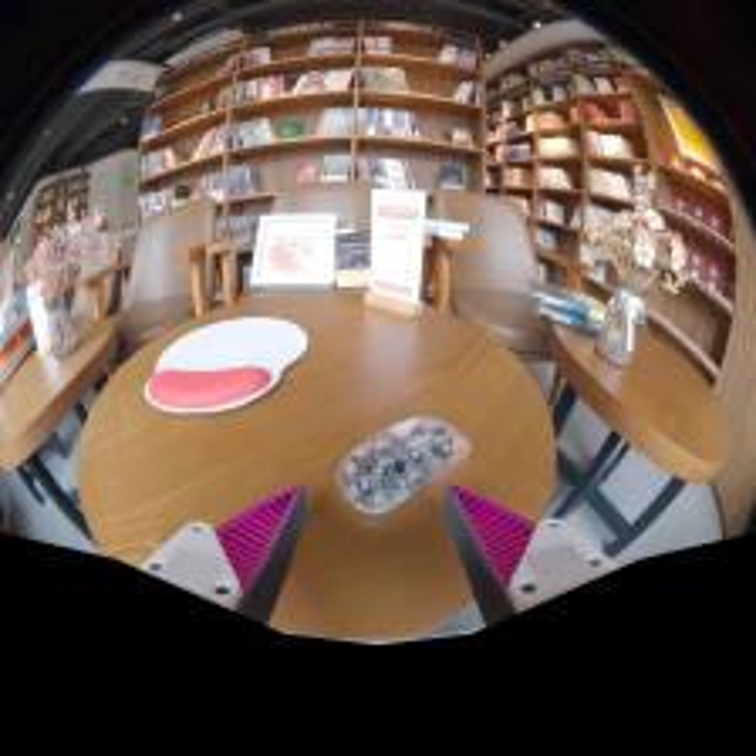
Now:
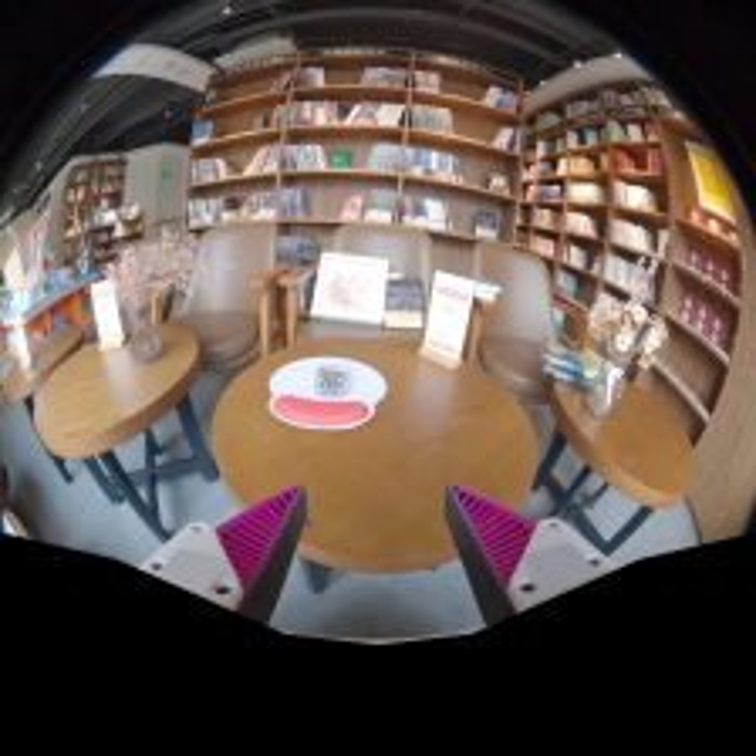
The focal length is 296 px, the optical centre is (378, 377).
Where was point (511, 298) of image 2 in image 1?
[485, 246]
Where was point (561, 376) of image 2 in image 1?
[561, 318]
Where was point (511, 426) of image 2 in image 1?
[504, 385]
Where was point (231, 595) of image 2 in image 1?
on the gripper
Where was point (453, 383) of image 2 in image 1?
[413, 332]
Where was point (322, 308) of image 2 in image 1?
[264, 276]
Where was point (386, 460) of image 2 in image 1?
[282, 458]
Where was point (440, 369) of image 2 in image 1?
[394, 318]
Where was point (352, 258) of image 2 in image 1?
[295, 217]
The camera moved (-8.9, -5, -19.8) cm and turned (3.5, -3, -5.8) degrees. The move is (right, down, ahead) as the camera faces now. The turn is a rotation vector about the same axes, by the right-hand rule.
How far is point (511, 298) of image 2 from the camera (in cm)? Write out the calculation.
Same point in image 1: (485, 246)
Lens distortion: too large to triangulate
Depth by eye: about 127.0 cm
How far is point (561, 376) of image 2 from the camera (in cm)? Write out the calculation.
Same point in image 1: (561, 318)
Lens distortion: too large to triangulate
Depth by eye: about 72.9 cm
